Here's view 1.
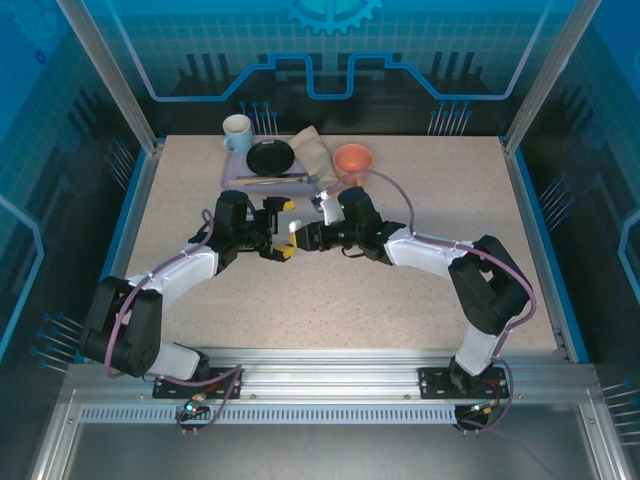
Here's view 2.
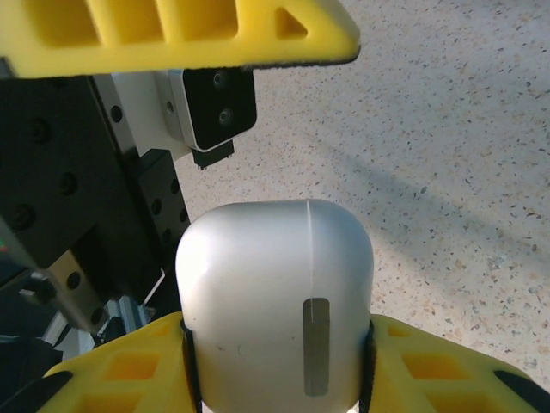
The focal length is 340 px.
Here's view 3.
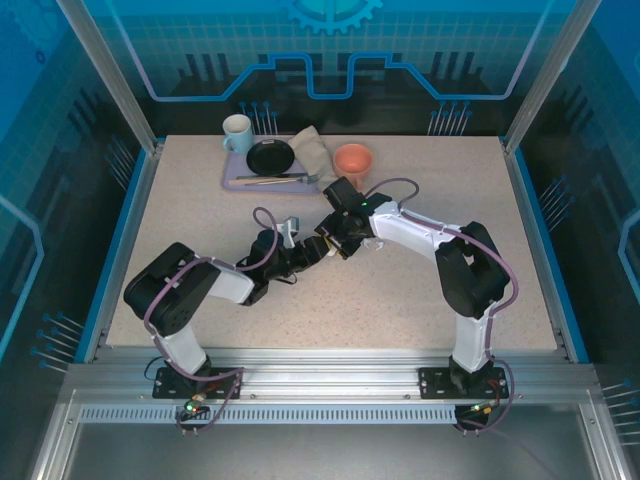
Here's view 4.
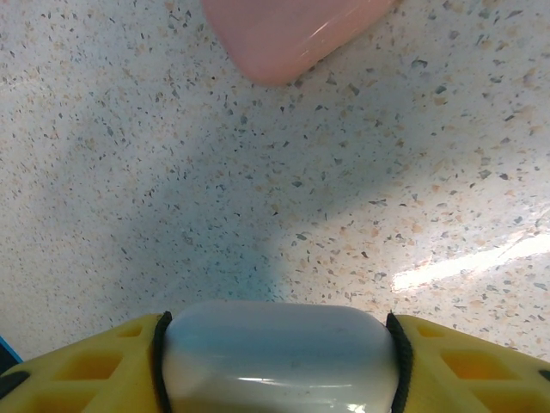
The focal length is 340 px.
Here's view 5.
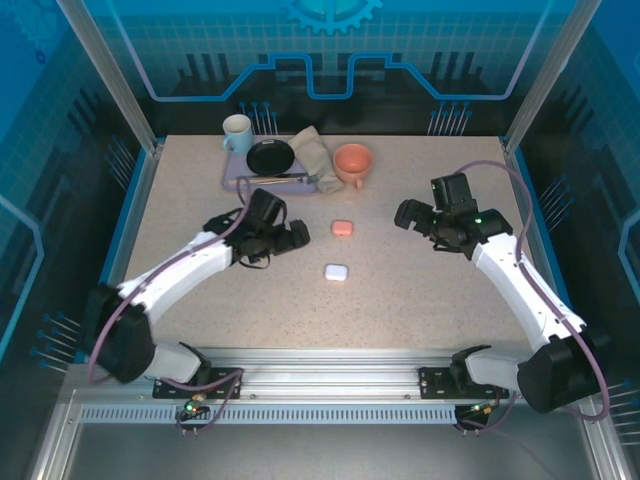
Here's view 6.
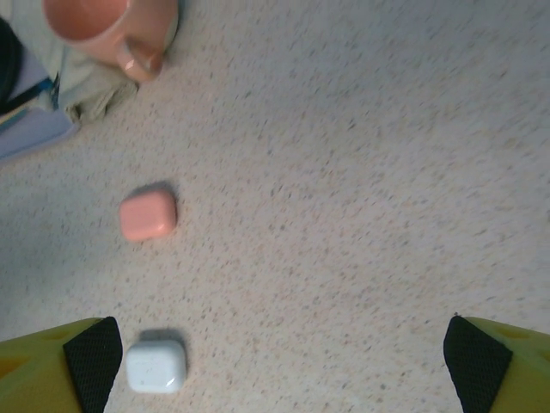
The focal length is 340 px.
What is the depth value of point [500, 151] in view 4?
about 0.106 metres
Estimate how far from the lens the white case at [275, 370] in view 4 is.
about 0.069 metres
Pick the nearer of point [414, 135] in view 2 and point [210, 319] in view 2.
point [210, 319] in view 2
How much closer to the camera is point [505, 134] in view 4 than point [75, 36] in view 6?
0.209 metres
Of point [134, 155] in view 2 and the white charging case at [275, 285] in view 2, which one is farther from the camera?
point [134, 155] in view 2
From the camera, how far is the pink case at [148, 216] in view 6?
about 0.311 metres
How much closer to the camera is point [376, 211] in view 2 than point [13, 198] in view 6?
0.159 metres
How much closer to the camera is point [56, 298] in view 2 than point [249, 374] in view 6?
0.176 metres
